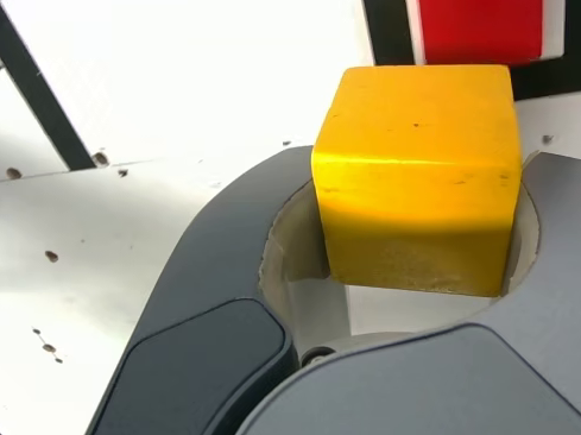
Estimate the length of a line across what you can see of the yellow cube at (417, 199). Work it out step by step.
Physical span ≈ 5.4 cm
Edge pixels: (417, 65), (417, 290)
Span in the image = 290 − 65 = 225 px
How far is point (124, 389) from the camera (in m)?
0.07
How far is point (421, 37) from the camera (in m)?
0.20
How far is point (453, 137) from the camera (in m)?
0.09
